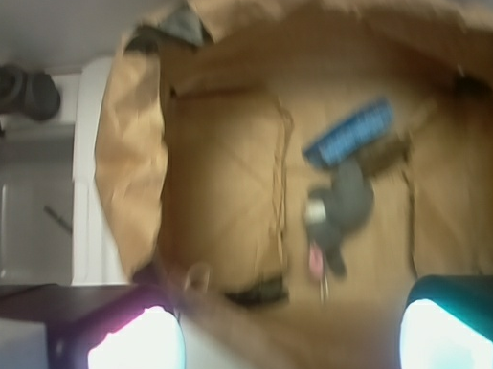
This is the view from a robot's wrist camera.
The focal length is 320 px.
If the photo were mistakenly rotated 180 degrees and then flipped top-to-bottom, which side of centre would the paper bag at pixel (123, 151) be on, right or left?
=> Right.
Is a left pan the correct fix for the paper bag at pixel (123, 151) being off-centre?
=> Yes.
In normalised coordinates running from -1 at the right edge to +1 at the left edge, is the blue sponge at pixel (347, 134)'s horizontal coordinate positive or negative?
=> Negative.
